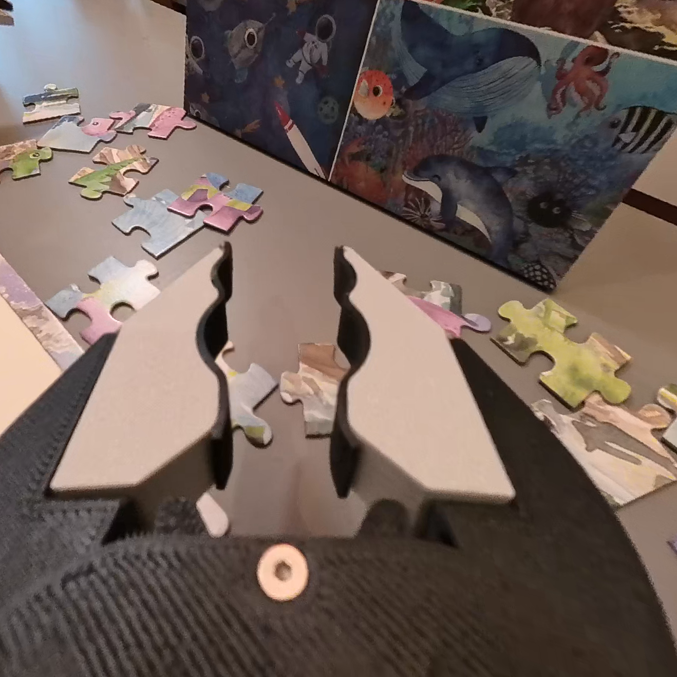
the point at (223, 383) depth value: 8.0 cm
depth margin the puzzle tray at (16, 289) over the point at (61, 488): 14.5 cm
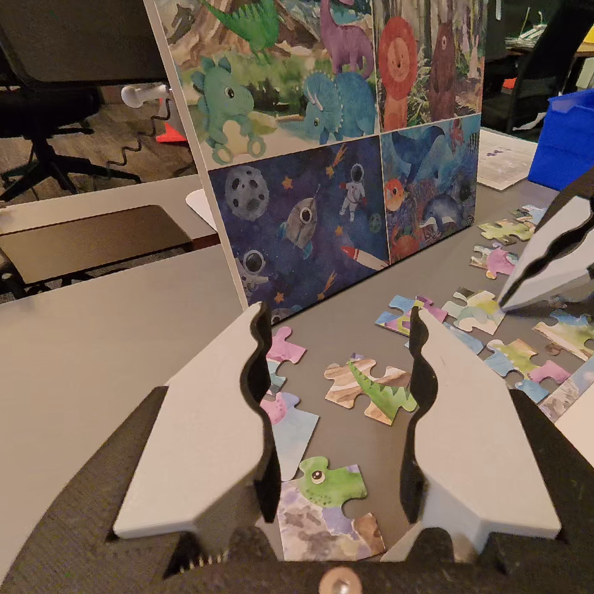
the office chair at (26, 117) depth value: 171.5 cm
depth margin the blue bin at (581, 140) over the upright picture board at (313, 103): 19.5 cm
